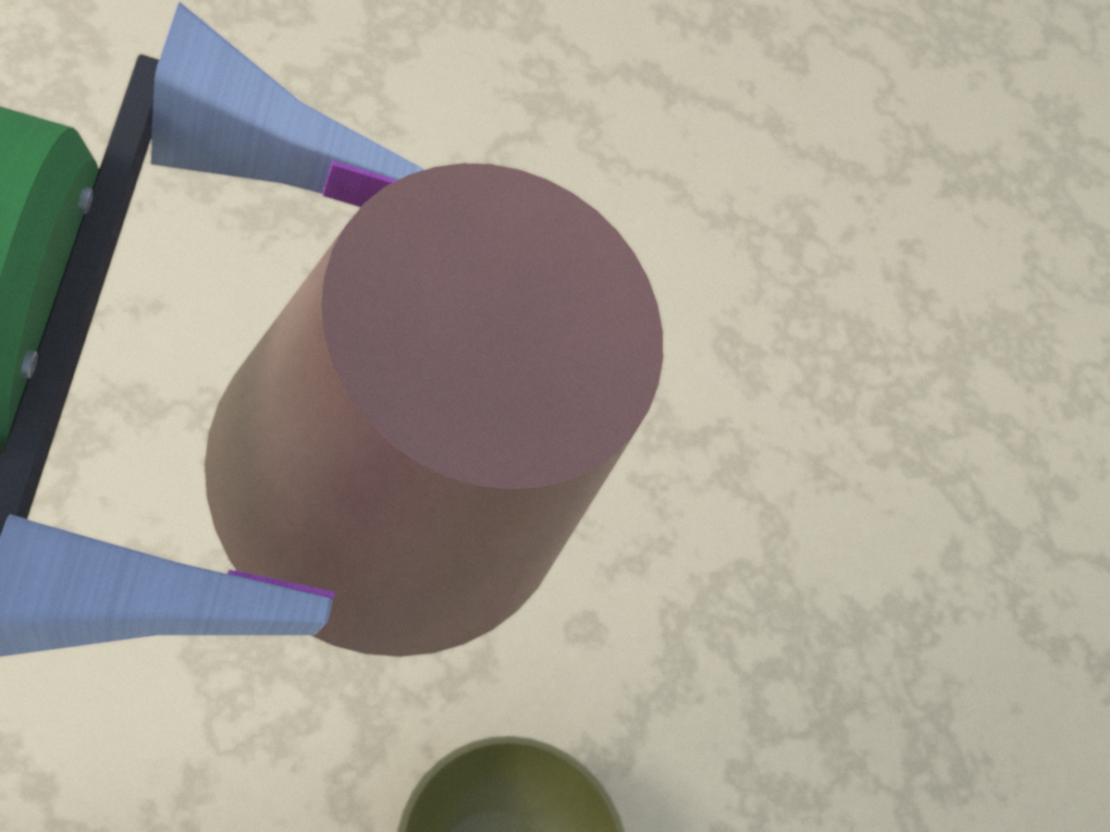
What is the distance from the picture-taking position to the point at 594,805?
1.672 feet

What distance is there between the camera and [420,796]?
48.7 cm

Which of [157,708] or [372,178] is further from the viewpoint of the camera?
[157,708]

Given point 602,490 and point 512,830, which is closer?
point 512,830

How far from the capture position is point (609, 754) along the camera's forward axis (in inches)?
21.76

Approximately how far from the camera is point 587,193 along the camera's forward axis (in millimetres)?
719

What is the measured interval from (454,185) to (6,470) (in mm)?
92

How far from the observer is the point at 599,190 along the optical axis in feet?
2.372

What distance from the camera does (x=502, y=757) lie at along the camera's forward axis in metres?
0.512

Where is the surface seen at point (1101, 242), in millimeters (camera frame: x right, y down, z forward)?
(365, -116, 832)

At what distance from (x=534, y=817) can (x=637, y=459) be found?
192 millimetres

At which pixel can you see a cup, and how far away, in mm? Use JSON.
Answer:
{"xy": [437, 407], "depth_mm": 205}

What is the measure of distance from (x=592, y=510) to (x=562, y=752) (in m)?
0.139

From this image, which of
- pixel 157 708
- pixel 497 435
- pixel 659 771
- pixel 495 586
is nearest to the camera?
pixel 497 435

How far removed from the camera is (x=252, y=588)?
0.221m

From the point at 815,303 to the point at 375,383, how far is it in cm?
55.9

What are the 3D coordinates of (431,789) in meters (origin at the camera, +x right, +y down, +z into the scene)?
(-0.049, 0.149, 0.496)

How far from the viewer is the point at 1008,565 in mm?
671
